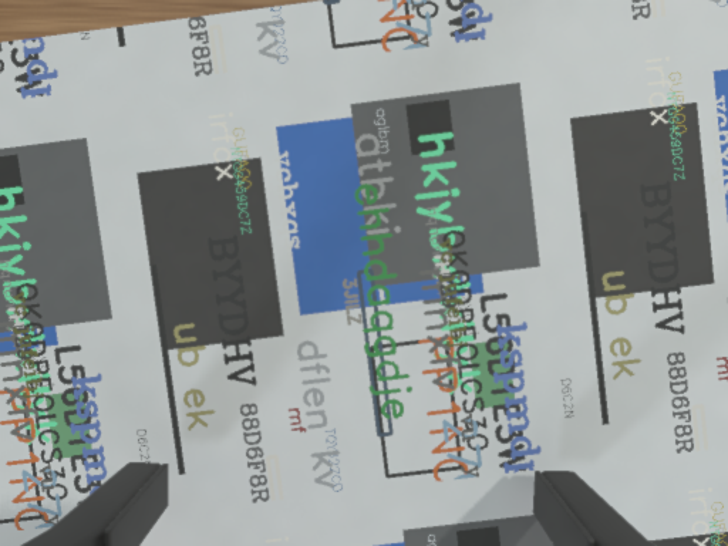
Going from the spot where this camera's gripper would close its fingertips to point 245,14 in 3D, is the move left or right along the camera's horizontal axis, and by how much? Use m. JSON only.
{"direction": "left", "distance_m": 0.026}

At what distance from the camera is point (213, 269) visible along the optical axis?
125 millimetres

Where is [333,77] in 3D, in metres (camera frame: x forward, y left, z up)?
(0.123, 0.008, 0.048)

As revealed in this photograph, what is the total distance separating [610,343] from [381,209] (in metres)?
0.07

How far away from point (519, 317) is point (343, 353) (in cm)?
4.5

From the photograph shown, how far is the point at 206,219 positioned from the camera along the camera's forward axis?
125mm

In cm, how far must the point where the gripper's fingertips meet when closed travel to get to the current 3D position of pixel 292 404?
2.5

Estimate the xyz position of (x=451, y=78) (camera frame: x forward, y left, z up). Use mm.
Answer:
(123, -21, 48)

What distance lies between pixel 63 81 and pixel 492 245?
11.4cm

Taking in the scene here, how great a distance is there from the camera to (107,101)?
124 millimetres

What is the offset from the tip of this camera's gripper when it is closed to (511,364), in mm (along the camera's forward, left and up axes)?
(7, -40, 28)

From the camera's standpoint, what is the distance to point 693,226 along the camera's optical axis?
0.12 m

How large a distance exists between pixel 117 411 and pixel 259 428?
0.119ft

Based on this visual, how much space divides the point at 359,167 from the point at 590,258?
0.203 ft

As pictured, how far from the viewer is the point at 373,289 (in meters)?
0.12

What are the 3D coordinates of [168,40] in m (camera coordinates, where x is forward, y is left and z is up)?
(0.123, 0.048, 0.057)

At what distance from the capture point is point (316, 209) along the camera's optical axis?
12.4 centimetres

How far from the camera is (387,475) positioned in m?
0.13

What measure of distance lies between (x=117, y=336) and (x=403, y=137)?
8.7 cm

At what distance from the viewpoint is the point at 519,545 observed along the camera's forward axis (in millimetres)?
127

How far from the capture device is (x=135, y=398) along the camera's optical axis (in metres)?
0.13
